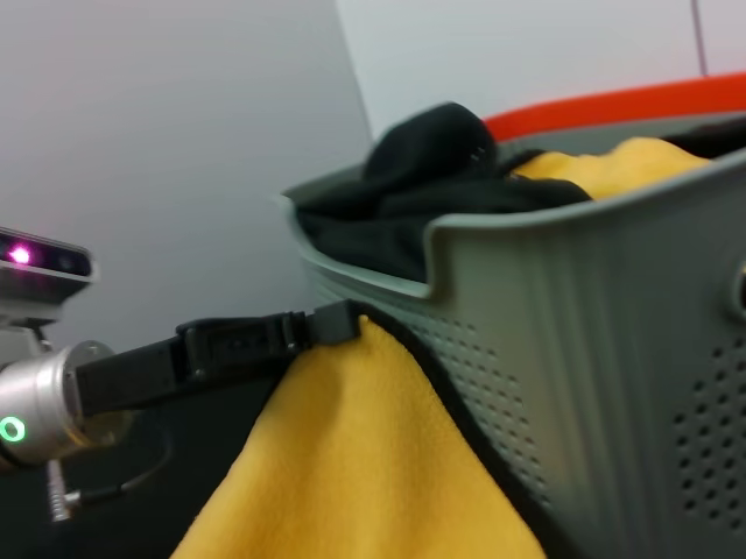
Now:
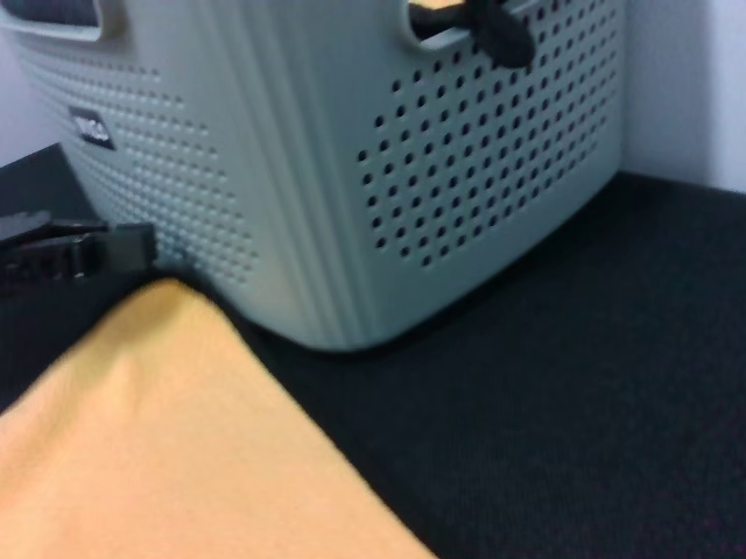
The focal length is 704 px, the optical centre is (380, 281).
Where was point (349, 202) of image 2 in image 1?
[661, 461]
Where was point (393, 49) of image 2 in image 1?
[718, 319]
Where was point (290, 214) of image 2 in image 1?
[597, 471]
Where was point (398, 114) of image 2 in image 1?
[716, 379]
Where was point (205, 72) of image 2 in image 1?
[528, 337]
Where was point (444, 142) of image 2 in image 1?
out of view
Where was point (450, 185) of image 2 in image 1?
out of view
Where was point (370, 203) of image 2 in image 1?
[682, 464]
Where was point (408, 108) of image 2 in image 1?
[727, 373]
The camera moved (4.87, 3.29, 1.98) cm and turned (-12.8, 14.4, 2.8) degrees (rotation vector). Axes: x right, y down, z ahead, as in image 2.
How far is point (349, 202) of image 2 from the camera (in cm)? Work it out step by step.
Match in image 1: (661, 461)
Lens distortion: small
Corrected for the turn = (661, 461) rotated by (12.8, -14.4, -2.8) degrees = (469, 285)
Shift in x = 469 - 349 = 120 px
Pixels from centre = 469 - 380 = 89 px
Depth = (focal length * move right - pixels from centre * move ahead) / shift = (704 * 4.87 - 89 * 1.98) / 120 = (3428.48 - 176.22) / 120 = 3252.26 / 120 = 27.1 cm
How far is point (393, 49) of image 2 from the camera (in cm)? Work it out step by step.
Match in image 1: (718, 319)
Lens distortion: small
Corrected for the turn = (718, 319) rotated by (12.8, -14.4, -2.8) degrees = (520, 152)
Shift in x = 520 - 393 = 127 px
Pixels from centre = 520 - 380 = 140 px
Depth = (focal length * move right - pixels from centre * move ahead) / shift = (704 * 4.87 - 140 * 1.98) / 127 = (3428.48 - 277.2) / 127 = 3151.28 / 127 = 24.8 cm
